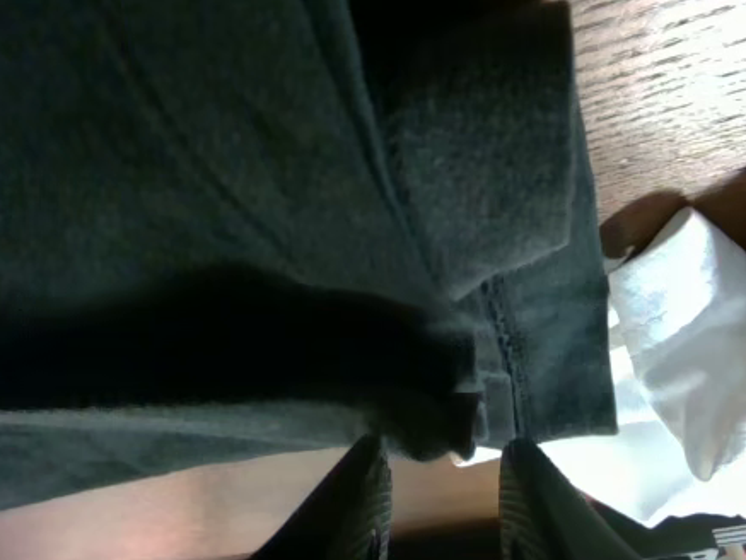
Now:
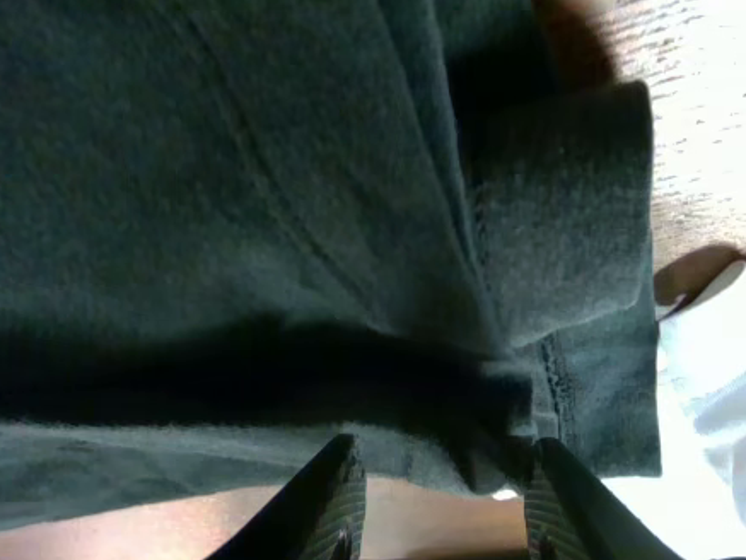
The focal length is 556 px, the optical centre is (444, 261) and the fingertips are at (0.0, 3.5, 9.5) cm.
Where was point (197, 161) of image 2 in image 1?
[81, 95]
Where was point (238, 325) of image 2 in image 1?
[156, 284]
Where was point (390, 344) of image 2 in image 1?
[322, 299]
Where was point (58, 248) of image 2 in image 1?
out of view
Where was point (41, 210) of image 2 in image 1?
out of view
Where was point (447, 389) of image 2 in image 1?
[388, 350]
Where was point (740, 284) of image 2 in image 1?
[686, 231]
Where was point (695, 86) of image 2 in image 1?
[628, 12]
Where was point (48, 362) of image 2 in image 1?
out of view
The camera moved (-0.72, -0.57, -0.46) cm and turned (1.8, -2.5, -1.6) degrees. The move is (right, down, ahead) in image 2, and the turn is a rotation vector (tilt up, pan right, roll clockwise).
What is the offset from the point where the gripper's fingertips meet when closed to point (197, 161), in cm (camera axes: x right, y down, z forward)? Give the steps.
In image 1: (81, 95)
Lens distortion: small
Corrected for the turn = (81, 95) rotated by (-1.8, 2.5, 1.6) degrees = (122, 109)
Shift in x = 122 − 197 = -75 px
Pixels from centre = 122 − 444 = -322 px
Depth = (focal length × move right − pixels from centre × move ahead) ÷ shift = (556 × (-0.72) − (-322) × (-0.46)) ÷ (-75) = (-400.32 − 148.12) ÷ (-75) = -548.44 ÷ (-75) = 7.3 cm
Right of the camera = (x − centre x) × depth ÷ focal length = (197 − 444) × 7.3 ÷ 556 = -3.2 cm
Down from the camera = (y − centre y) × depth ÷ focal length = (161 − 261) × 7.3 ÷ 556 = -1.3 cm
From the fingertips = (right, down, depth) − fingertips = (-3.2, -1.3, 7.3) − (0.0, 3.5, 9.5) = (-3.2, -4.8, -2.2) cm
Between the fingers? no
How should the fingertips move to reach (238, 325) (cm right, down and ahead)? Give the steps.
In image 1: (156, 284)
Lens distortion: small
Corrected for the turn = (156, 284) rotated by (-1.8, 2.5, 1.6) degrees = (185, 293)
Shift in x = 185 − 238 = -53 px
Pixels from centre = 185 − 444 = -259 px
Depth = (focal length × move right − pixels from centre × move ahead) ÷ shift = (556 × (-0.72) − (-259) × (-0.46)) ÷ (-53) = (-400.32 − 119.14) ÷ (-53) = -519.46 ÷ (-53) = 9.8 cm
Right of the camera = (x − centre x) × depth ÷ focal length = (238 − 444) × 9.8 ÷ 556 = -3.6 cm
Down from the camera = (y − centre y) × depth ÷ focal length = (325 − 261) × 9.8 ÷ 556 = 1.1 cm
From the fingertips = (right, down, depth) − fingertips = (-3.6, 1.1, 9.8) − (0.0, 3.5, 9.5) = (-3.6, -2.4, 0.3) cm
Between the fingers? no
